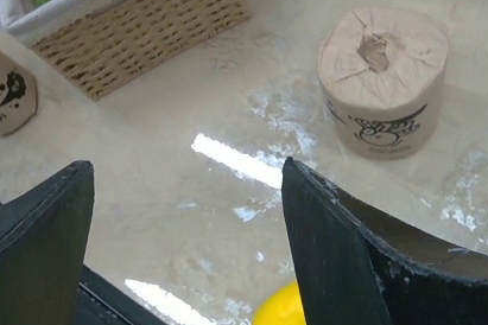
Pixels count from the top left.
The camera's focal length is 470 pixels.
Moving sideways at a steady speed, the tan paper towel roll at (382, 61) would exit the picture slowest by heading which way, left or right?
Answer: Left.
Is a small rightward camera yaw a good way to centre the tan paper towel roll?
Answer: Yes.
